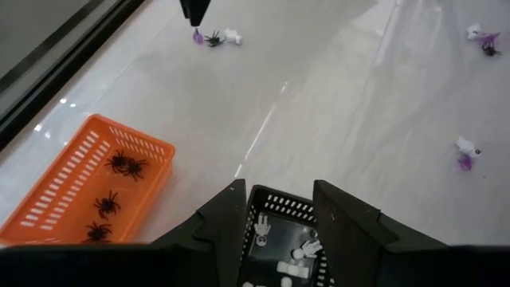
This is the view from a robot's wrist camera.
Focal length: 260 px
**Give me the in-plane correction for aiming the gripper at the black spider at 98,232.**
Left: 7.7 inches and down: 5.5 inches

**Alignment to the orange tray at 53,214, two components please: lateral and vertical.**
Left: 9.5 inches and down: 4.6 inches

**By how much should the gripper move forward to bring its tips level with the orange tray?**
5.8 inches

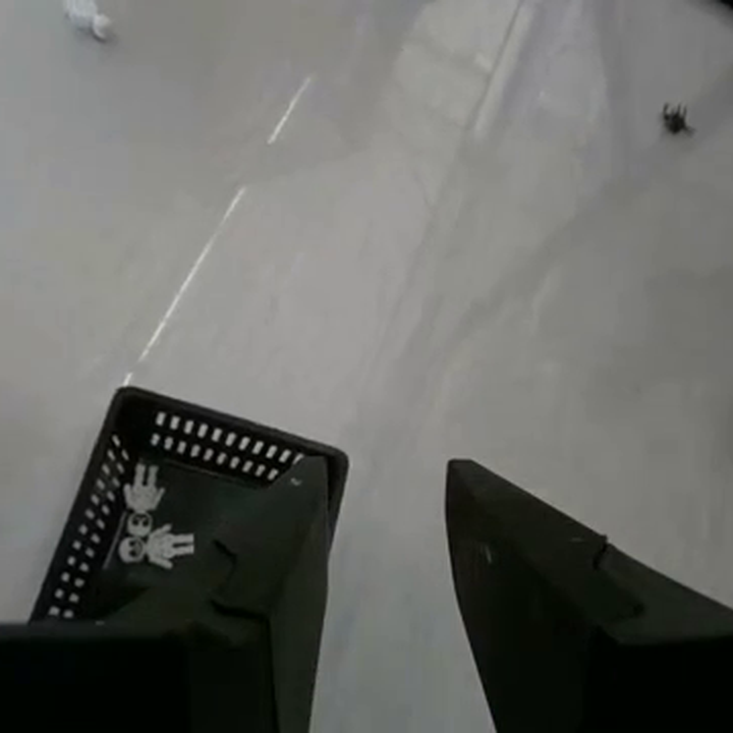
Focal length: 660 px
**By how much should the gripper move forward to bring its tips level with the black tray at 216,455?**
7.9 inches

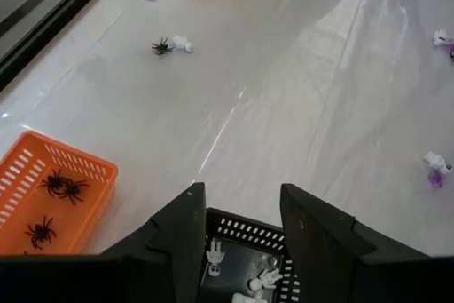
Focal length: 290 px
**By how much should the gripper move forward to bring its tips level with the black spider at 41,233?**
6.2 inches

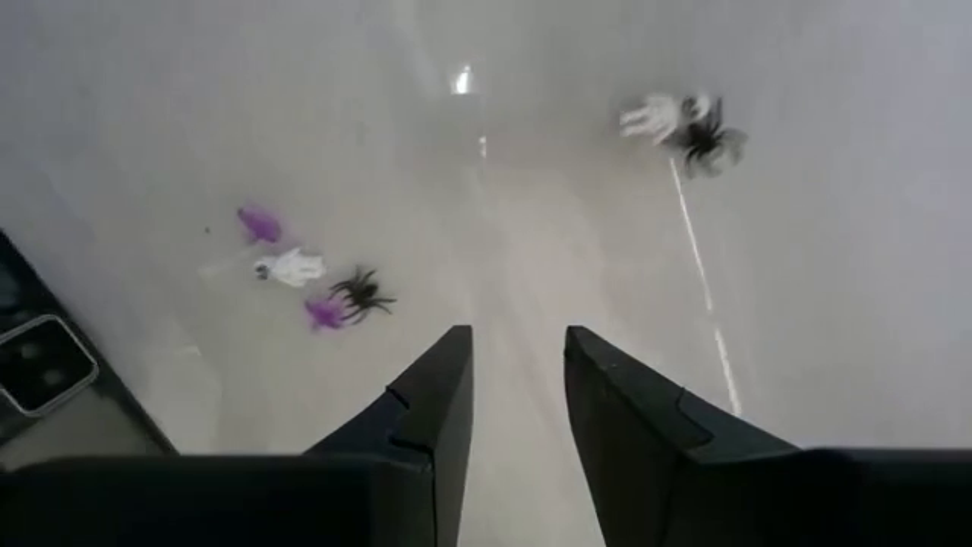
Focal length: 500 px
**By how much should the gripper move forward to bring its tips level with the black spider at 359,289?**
5.7 inches

